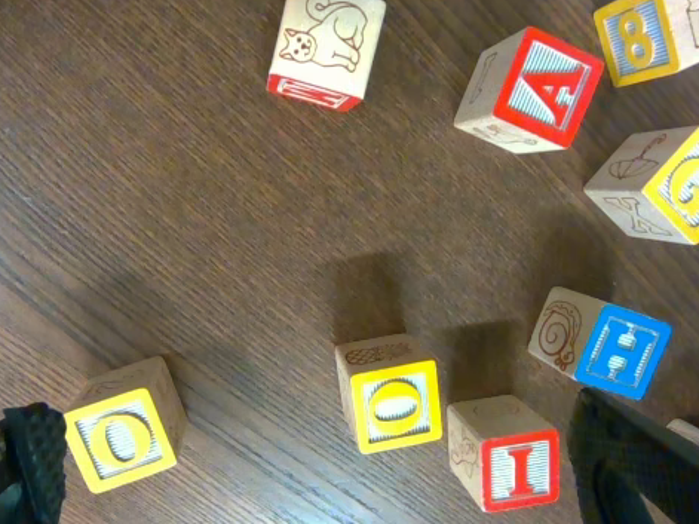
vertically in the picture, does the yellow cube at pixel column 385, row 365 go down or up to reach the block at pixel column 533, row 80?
up
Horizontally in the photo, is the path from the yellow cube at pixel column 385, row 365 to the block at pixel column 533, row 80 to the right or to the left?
right
